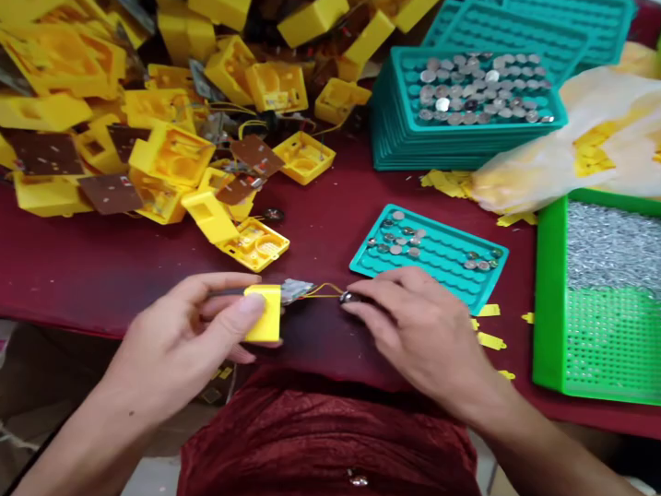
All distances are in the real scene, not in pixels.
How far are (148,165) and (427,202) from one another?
241 millimetres

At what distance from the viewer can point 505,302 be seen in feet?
0.922

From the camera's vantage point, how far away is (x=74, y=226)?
25.0cm

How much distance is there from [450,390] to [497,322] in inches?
5.42

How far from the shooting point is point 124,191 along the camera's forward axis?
22.9cm

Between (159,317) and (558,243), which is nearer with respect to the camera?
(159,317)

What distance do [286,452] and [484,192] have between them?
1.186 ft

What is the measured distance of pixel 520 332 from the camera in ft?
0.895

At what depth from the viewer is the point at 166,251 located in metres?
0.251

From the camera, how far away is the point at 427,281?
202 mm

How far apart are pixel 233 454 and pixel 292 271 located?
8.83 inches

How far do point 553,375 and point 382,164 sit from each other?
0.279 meters

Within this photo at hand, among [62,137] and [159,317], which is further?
[62,137]

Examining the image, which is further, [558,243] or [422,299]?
[558,243]

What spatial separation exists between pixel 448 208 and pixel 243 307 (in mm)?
244

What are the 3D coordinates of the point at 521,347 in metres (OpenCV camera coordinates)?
(0.173, 0.120, 0.266)

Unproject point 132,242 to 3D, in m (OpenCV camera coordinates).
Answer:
(-0.171, -0.006, 0.250)

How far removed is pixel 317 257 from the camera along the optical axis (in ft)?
0.883

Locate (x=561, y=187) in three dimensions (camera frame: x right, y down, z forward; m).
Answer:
(0.194, -0.065, 0.275)

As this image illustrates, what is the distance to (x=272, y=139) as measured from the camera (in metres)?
0.289

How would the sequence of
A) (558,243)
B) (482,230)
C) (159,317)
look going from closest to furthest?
(159,317), (558,243), (482,230)

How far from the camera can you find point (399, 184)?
0.313 meters

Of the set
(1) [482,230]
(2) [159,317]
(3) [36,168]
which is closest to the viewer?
(2) [159,317]
